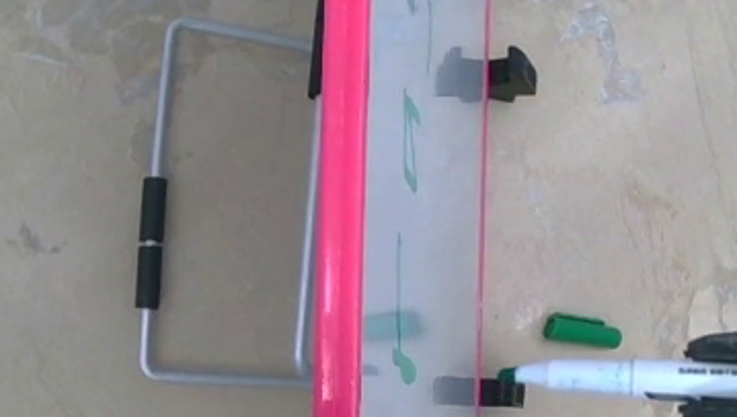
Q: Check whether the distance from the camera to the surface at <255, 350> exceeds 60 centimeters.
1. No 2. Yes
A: 1
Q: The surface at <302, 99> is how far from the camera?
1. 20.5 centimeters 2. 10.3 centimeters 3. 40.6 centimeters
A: 3
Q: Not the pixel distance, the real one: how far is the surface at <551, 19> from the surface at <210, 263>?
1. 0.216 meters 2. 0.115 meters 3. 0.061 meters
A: 1
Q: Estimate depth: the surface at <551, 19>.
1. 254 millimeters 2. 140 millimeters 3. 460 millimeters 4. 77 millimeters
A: 3
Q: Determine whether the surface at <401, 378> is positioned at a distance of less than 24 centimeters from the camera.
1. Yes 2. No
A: 1
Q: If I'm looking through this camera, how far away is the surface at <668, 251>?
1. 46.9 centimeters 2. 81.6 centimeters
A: 1
